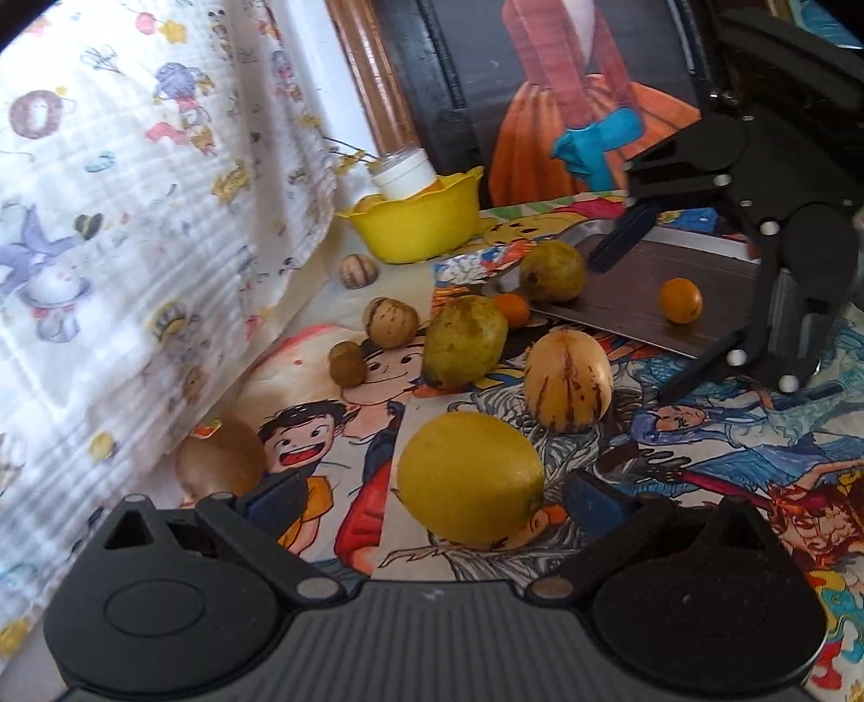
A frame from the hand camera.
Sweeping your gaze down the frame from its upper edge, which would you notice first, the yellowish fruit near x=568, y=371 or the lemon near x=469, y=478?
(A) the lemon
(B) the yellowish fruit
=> (B)
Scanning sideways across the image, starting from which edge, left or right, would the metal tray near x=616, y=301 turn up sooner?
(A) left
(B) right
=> (B)
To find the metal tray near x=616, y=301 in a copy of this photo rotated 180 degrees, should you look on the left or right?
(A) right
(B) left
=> (B)
